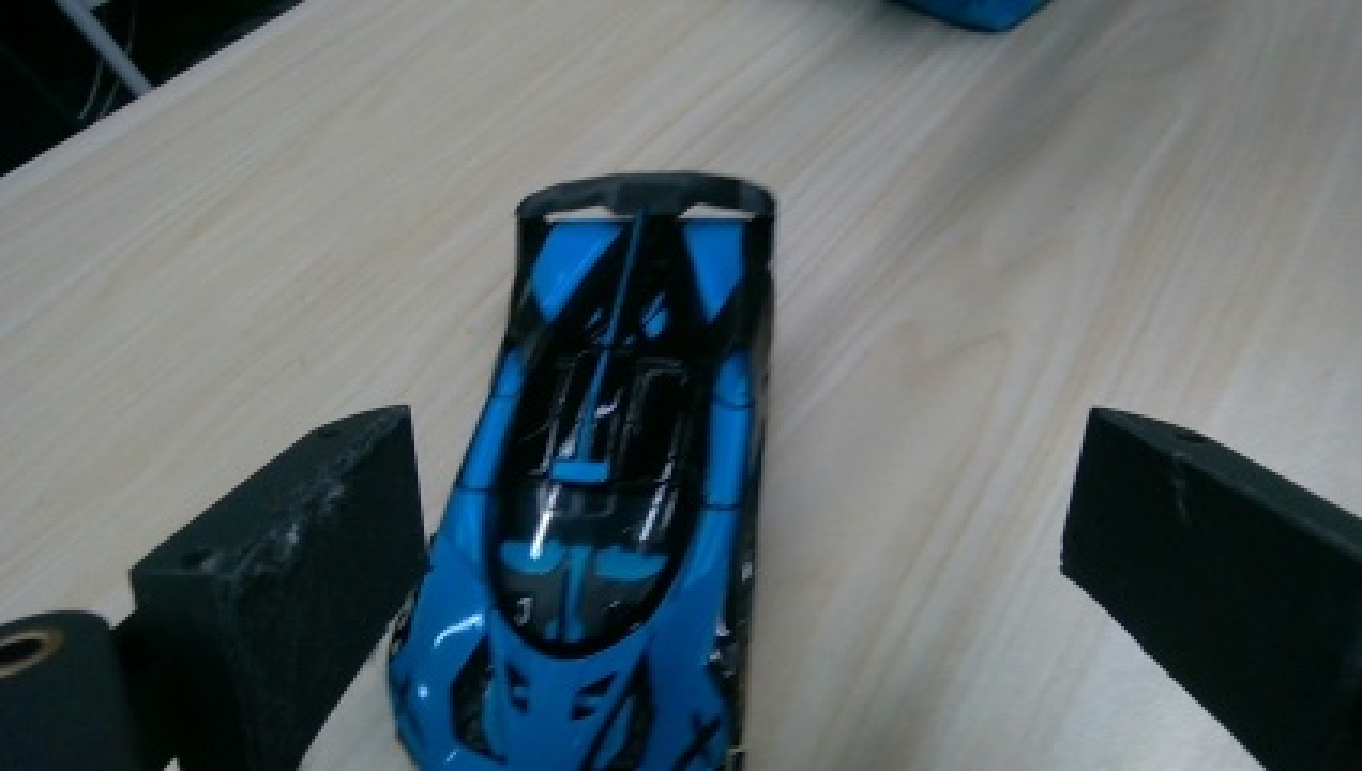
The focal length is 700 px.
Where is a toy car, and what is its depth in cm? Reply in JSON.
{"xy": [570, 634], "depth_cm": 12.9}
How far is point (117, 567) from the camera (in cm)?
17.9
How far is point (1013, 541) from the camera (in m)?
0.15
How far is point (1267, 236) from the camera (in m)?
0.19
